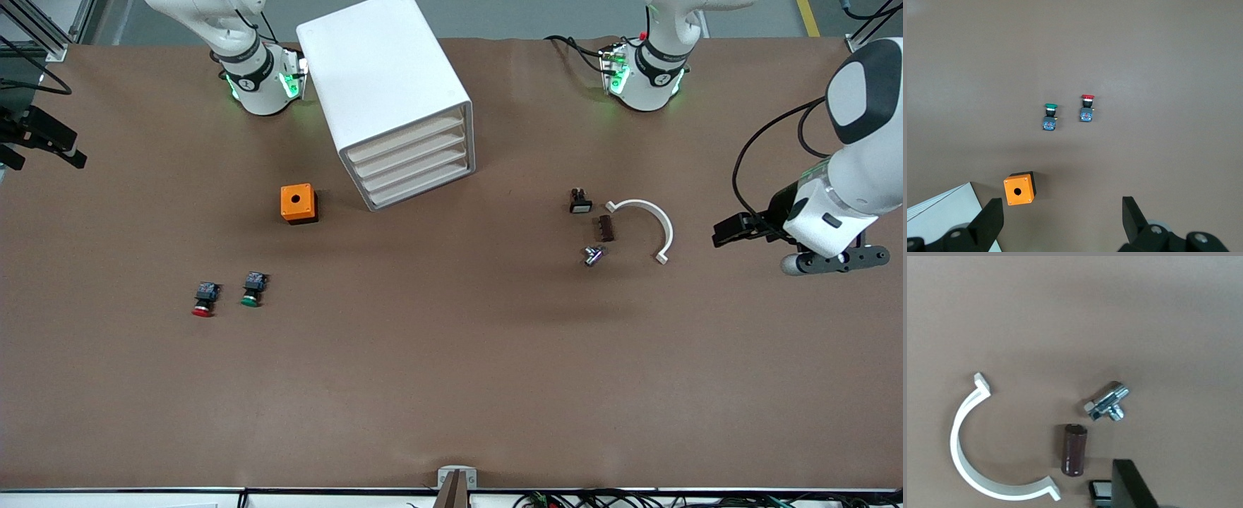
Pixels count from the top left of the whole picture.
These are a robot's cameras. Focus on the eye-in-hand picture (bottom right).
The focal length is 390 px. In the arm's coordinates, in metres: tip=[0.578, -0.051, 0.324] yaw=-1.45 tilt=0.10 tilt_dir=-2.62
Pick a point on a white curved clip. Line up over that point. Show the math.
White curved clip: at (964, 468)
Spot straight below the gripper: (1001, 334)
Error right in the picture ≈ -0.053 m
Error up in the picture ≈ -0.172 m
Picture right, in the arm's axes = (cos(yaw), sin(yaw)) = (cos(-1.45), sin(-1.45)) = (0.121, -0.993)
Picture up, in the arm's axes = (-sin(yaw), cos(yaw)) = (0.993, 0.121)
Move = error right * picture right + error up * picture up = -0.053 * (0.121, -0.993) + (-0.172) * (0.993, 0.121) = (-0.177, 0.032) m
Target = tip + move = (0.578, -0.051) + (-0.177, 0.032) = (0.401, -0.019) m
Length of the move = sqrt((-0.177)^2 + 0.032^2) = 0.180 m
Lined up before the move (within 0.02 m)? 0.180 >= 0.02, so no
